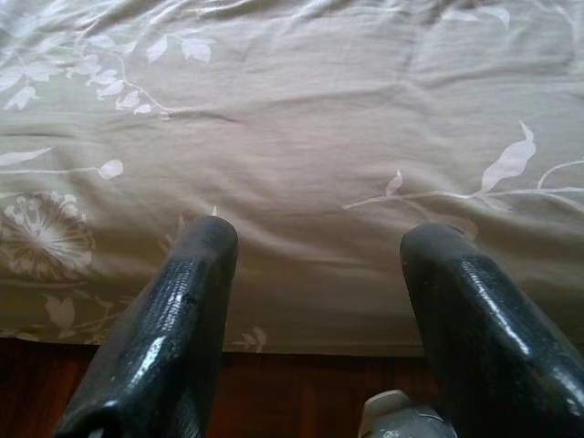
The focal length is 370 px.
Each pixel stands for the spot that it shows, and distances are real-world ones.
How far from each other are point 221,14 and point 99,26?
0.136m

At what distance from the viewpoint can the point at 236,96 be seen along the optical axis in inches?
12.99

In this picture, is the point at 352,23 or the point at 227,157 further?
the point at 352,23

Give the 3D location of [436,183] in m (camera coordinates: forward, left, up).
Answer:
(0.273, -0.106, 0.026)

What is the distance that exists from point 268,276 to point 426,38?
264 mm

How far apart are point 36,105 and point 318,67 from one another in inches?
10.72

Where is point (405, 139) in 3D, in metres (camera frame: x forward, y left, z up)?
(0.292, -0.088, 0.064)

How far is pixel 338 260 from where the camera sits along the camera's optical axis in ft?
0.908

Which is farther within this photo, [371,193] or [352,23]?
[352,23]

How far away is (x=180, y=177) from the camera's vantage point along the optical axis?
297 mm

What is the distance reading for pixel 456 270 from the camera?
0.072 meters

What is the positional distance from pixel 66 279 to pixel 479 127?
1.215ft

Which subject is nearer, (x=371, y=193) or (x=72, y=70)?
(x=371, y=193)

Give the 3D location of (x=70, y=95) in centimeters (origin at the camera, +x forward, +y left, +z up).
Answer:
(35.1, 21.9, 12.0)

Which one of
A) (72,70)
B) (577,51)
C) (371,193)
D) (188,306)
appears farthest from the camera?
(72,70)

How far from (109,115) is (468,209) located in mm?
318

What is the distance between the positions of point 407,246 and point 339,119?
0.225m

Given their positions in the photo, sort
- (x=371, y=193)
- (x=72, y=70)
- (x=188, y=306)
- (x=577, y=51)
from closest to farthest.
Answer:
(x=188, y=306) → (x=371, y=193) → (x=577, y=51) → (x=72, y=70)

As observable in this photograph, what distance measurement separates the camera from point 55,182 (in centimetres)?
30.9

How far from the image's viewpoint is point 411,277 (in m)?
0.097

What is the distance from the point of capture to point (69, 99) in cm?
34.9

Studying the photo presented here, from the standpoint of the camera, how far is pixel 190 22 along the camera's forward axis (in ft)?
1.261

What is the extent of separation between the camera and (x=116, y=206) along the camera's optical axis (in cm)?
29.6
